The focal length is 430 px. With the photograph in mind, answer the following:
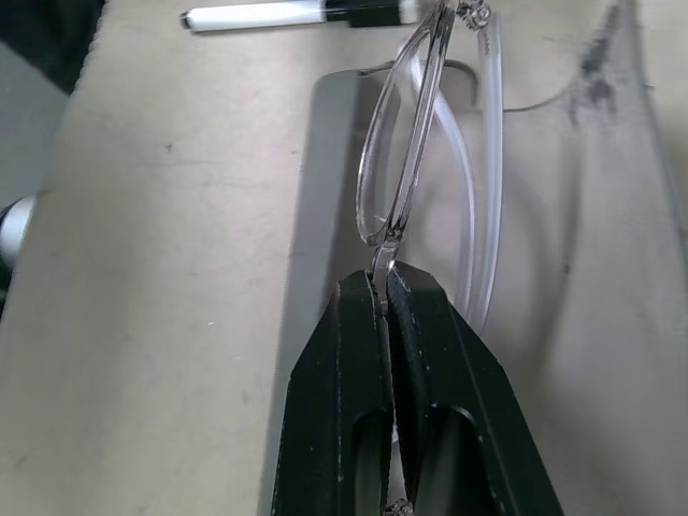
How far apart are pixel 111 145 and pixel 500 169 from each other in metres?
0.15

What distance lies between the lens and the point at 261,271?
0.14m

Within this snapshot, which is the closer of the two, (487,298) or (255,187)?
(487,298)

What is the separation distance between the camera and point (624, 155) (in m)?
0.12

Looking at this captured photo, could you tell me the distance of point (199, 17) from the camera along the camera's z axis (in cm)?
17.6

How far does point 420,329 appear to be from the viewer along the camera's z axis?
7.0 centimetres

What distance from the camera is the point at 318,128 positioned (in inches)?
5.85

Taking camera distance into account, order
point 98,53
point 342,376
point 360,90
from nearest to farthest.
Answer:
1. point 342,376
2. point 360,90
3. point 98,53

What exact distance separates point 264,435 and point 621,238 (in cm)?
11.5

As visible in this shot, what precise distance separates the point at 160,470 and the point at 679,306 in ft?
0.50

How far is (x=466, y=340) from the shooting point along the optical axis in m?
0.07

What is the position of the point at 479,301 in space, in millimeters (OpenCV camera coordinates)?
(39, 12, 117)

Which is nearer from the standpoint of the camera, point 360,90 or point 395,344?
point 395,344

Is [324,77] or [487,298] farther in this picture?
[324,77]

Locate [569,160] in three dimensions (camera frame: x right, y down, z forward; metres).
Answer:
(0.069, -0.029, 0.125)

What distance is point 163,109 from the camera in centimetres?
17.5

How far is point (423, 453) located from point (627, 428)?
0.07m

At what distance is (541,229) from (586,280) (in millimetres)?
18

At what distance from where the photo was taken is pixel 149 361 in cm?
14.3

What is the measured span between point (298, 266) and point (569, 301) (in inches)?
3.09

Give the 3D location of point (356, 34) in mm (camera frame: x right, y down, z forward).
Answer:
(7, -83, 158)

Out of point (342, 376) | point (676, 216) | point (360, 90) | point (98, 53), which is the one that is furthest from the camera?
point (98, 53)

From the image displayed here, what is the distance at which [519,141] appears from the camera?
12.9 centimetres
